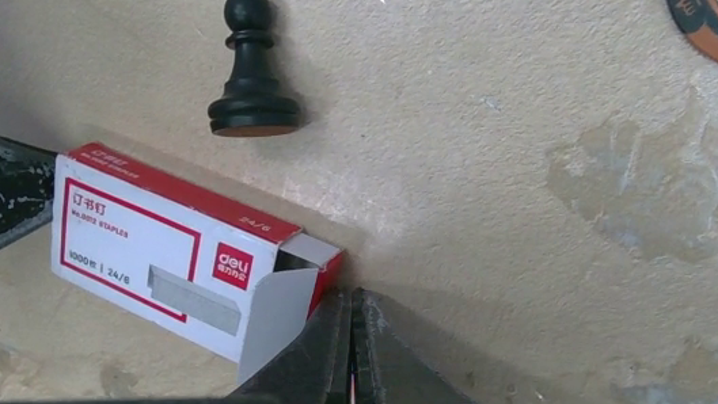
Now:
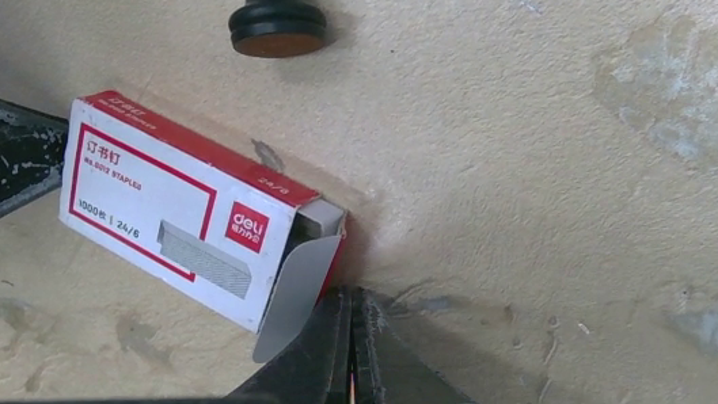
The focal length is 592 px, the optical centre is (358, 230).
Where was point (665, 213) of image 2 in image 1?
[613, 296]
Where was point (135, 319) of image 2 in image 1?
[118, 367]
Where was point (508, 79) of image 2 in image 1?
[469, 167]
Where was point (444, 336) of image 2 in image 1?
hidden
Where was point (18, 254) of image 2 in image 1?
[5, 301]
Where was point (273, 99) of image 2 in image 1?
[251, 172]
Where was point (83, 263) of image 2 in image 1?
[68, 313]
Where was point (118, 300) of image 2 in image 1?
[102, 349]
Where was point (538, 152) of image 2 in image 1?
[497, 235]
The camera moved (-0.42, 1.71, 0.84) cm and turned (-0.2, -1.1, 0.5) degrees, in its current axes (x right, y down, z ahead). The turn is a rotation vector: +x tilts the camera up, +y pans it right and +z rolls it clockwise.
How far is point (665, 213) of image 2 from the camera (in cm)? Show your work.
In image 1: (613, 296)
Lens distortion: small
With the camera's turn undone = (613, 296) rotated by (0.2, 1.1, -0.5) degrees = (627, 292)
Parallax in y = 292 - 213 = 79 px
Pixels from centre = 292 - 230 = 62 px
Depth = (focal length × move down - pixels from centre × move ahead) / parallax = (592 × 1.71 - 62 × 0.84) / 79 = (1012.32 - 52.08) / 79 = 960.24 / 79 = 12.2 cm
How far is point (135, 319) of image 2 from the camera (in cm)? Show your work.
In image 1: (118, 367)
Lens distortion: small
With the camera's turn undone = (118, 367) rotated by (0.2, 1.1, -0.5) degrees = (133, 366)
Parallax in y = 366 - 319 = 47 px
Pixels from centre = 366 - 230 = 136 px
Depth = (focal length × move down - pixels from centre × move ahead) / parallax = (592 × 1.71 - 136 × 0.84) / 47 = (1012.32 - 114.24) / 47 = 898.08 / 47 = 19.1 cm
